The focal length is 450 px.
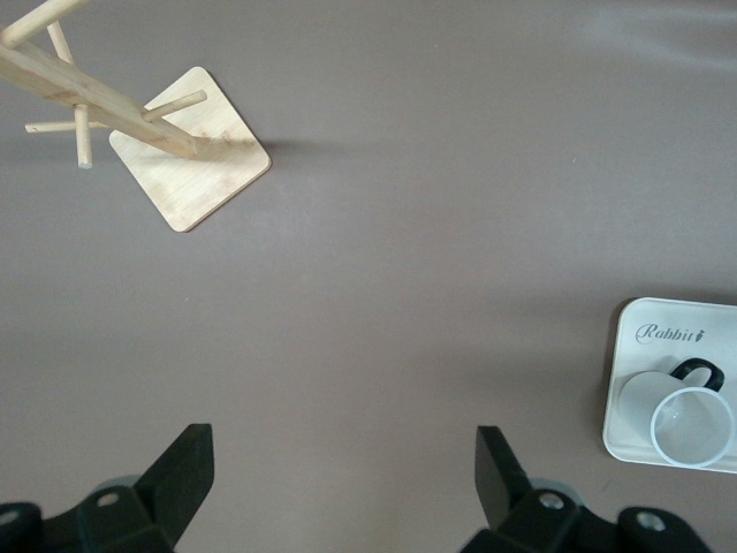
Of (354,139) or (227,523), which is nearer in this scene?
(354,139)

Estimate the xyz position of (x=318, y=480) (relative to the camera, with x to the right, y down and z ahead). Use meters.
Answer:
(-0.074, 0.276, 0.614)

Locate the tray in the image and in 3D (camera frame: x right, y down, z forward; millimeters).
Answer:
(662, 346), at (384, 86, 585)

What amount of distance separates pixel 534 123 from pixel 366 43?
0.791ft

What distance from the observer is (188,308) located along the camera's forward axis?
0.605 meters

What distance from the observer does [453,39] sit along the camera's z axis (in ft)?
1.870

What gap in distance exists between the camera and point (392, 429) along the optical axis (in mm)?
606

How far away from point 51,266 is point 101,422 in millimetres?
226

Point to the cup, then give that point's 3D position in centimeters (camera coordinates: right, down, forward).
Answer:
(692,421), at (39.9, 17.4, 55.0)

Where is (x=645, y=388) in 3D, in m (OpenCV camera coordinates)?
(0.338, 0.133, 0.547)

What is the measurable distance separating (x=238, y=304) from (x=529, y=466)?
1.477ft

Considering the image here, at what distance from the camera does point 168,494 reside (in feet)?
0.395

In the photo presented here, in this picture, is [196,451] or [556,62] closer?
[196,451]

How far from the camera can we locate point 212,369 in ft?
1.998

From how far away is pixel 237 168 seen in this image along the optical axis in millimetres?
583

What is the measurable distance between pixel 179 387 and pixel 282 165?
0.335 m

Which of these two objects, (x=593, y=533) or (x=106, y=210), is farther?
(x=106, y=210)

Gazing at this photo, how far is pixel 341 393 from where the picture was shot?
0.605 meters

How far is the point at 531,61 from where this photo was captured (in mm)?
569
